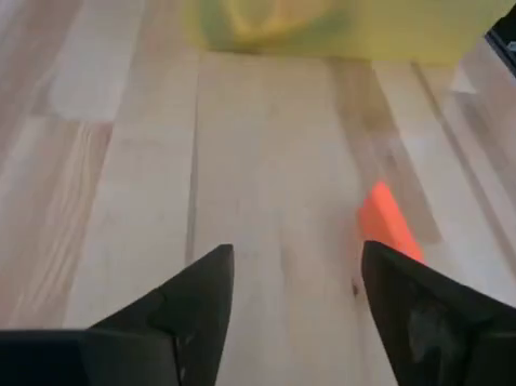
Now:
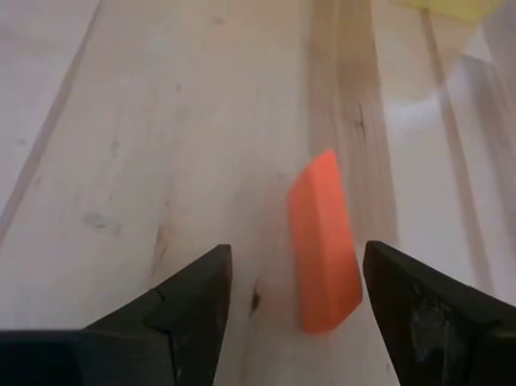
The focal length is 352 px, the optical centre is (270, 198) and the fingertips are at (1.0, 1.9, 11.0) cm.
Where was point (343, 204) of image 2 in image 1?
[401, 217]
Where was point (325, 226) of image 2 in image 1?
[394, 235]
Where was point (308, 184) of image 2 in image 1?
[374, 207]
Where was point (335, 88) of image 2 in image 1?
[366, 134]
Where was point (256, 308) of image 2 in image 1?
[357, 295]
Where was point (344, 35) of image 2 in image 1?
[361, 95]
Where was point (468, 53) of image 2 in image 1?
[455, 89]
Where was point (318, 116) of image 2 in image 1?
[361, 157]
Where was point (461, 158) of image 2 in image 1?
[469, 168]
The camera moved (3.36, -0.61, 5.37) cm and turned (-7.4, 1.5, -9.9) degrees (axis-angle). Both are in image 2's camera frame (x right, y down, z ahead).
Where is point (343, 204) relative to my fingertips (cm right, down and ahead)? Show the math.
Same point in image 1: (401, 217)
Lens distortion: small
With the camera's turn undone = (401, 217) rotated by (7.4, -1.5, 9.9) degrees = (389, 193)
Disparity in x = 389 - 343 = 46 px
Pixels from centre = 389 - 270 = 119 px
Depth = (focal length · move right - pixels from centre · move ahead) / disparity = (352 · 3.36 - 119 · 5.37) / 46 = (1182.72 - 639.03) / 46 = 543.69 / 46 = 11.8 cm
Right of the camera = (x - centre x) · depth / focal length = (343 - 270) · 11.8 / 352 = 2.4 cm
Down from the camera = (y - centre y) · depth / focal length = (204 - 198) · 11.8 / 352 = 0.2 cm
From the fingertips = (right, down, depth) - fingertips = (2.4, 0.2, 11.8) - (1.0, 1.9, 11.0) = (1.4, -1.7, 0.8) cm
Between the fingers? maybe
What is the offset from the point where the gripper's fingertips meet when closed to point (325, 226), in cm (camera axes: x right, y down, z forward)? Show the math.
Same point in image 1: (394, 235)
Lens distortion: small
With the camera's turn undone = (394, 235) rotated by (7.4, -1.5, 9.9) degrees = (379, 209)
Disparity in x = 379 - 325 = 54 px
Pixels from centre = 379 - 270 = 109 px
Depth = (focal length · move right - pixels from centre · move ahead) / disparity = (352 · 3.36 - 109 · 5.37) / 54 = (1182.72 - 585.33) / 54 = 597.39 / 54 = 11.1 cm
Right of the camera = (x - centre x) · depth / focal length = (325 - 270) · 11.1 / 352 = 1.7 cm
Down from the camera = (y - centre y) · depth / focal length = (226 - 198) · 11.1 / 352 = 0.9 cm
From the fingertips = (right, down, depth) - fingertips = (1.7, 0.9, 11.1) - (1.0, 1.9, 11.0) = (0.7, -1.0, 0.1) cm
Between the fingers? yes
